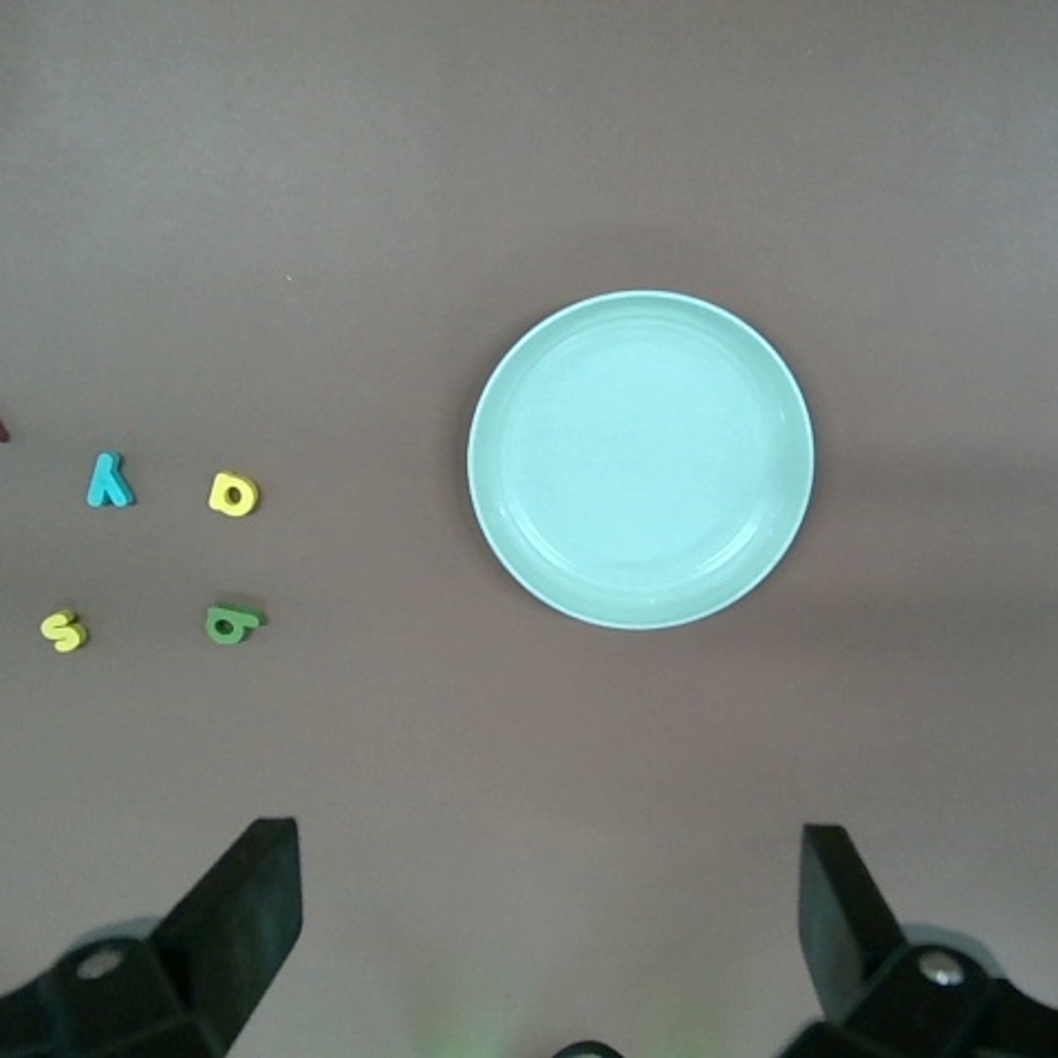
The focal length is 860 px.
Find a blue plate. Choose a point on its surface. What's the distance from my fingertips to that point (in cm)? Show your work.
Where the fingertips would meet: pixel (557, 843), depth ≈ 16.4 cm
Blue plate: pixel (640, 461), depth ≈ 51.2 cm
Forward = object depth − fingertip depth = 51.2 − 16.4 = 34.8 cm
Right of the fingertips ≈ 2.7 cm
Down from the fingertips ≈ -10.2 cm
Total distance = √(forward² + right² + down²) = √(34.8² + 2.7² + (-10.2)²) = 36.4 cm
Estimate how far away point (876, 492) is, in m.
0.52
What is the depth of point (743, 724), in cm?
56.9
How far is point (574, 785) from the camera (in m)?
0.58
